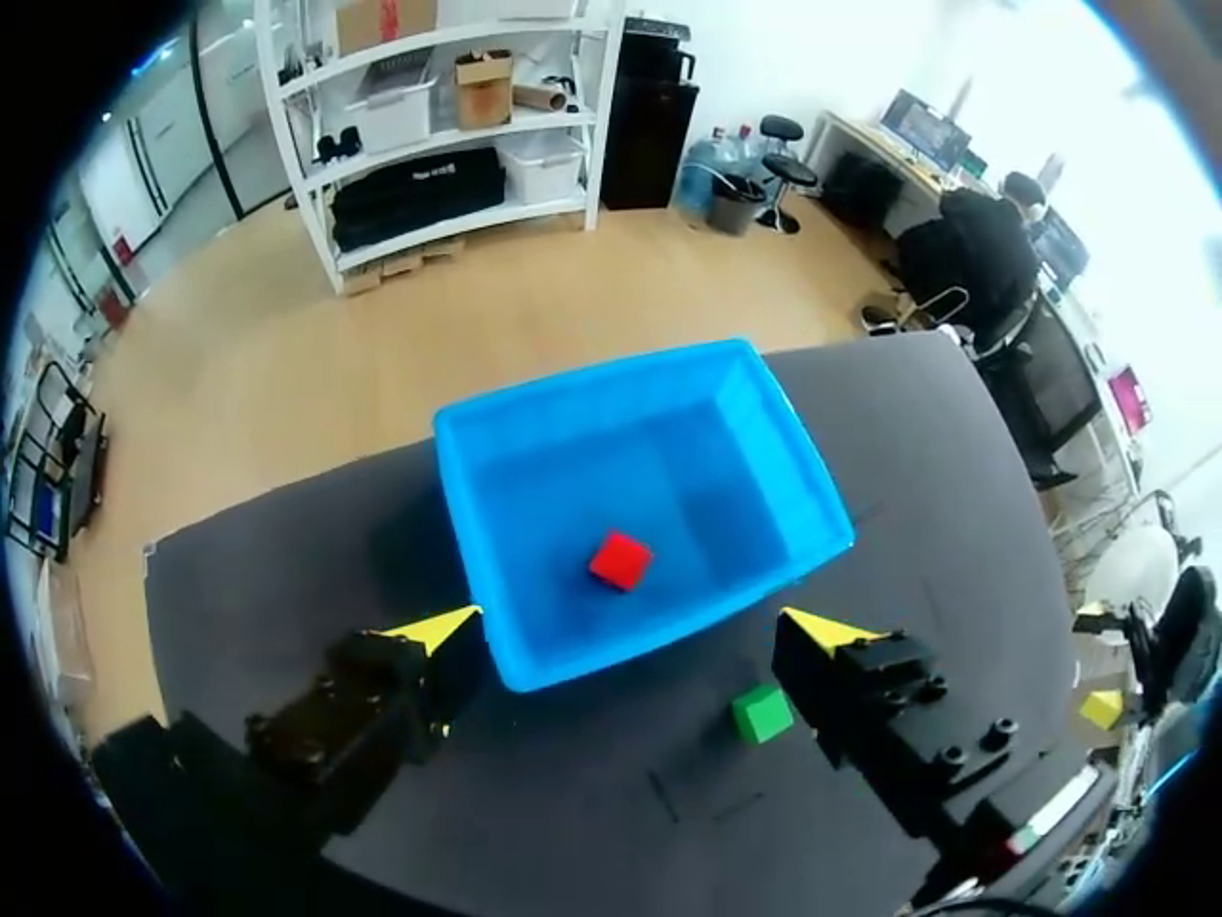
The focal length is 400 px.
Compute the depth of the blue plastic box in camera coordinates.
Answer:
From where the picture was taken, the blue plastic box is about 12.3in away.
Planning a pinch grasp on the red cube at [621, 562]: how wide is it?
Answer:
From the image, the width of the red cube at [621, 562] is estimated at 1.1in.
What depth does the camera see the red cube at [621, 562] at?
Answer:
Judging by eye, the red cube at [621, 562] is 9.4in from the camera.
Work out how far the green cube at [760, 711] is from the camera's viewpoint.
Answer:
The green cube at [760, 711] lies at roughly 8.5in from the camera.
